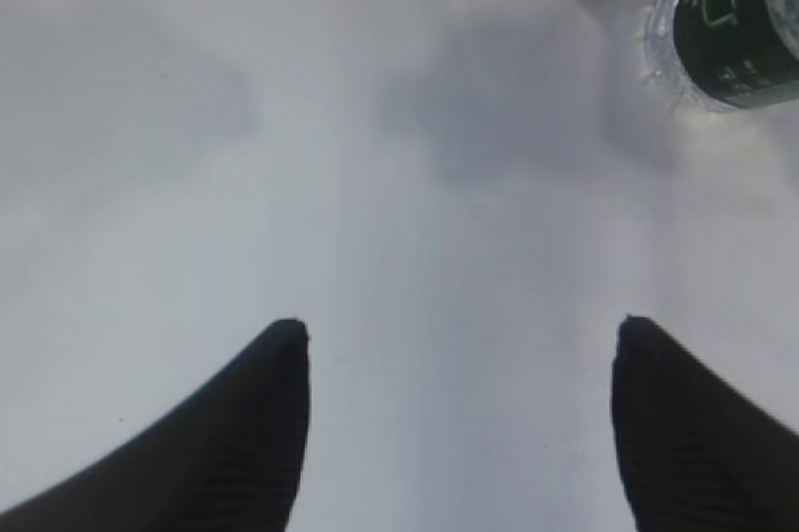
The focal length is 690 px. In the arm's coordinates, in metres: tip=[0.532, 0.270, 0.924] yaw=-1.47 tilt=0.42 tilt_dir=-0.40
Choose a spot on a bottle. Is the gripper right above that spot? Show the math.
Bottle: pixel (788, 18)
Where the gripper would land: (379, 273)
Offset right in the image ≈ 0.102 m
Offset up in the image ≈ 0.078 m
Image right, in the arm's axes = (cos(yaw), sin(yaw)) = (cos(-1.47), sin(-1.47)) = (0.101, -0.995)
Image up, in the arm's axes = (-sin(yaw), cos(yaw)) = (0.995, 0.101)
Move = offset right × image right + offset up × image up = 0.102 × (0.101, -0.995) + 0.078 × (0.995, 0.101) = (0.088, -0.094) m
New position = tip + move = (0.532, 0.270) + (0.088, -0.094) = (0.620, 0.176) m
Distance to move = √(0.088² + (-0.094)²) = 0.129 m
Lined up (within 0.02 m)? 0.129 ≥ 0.02, so no
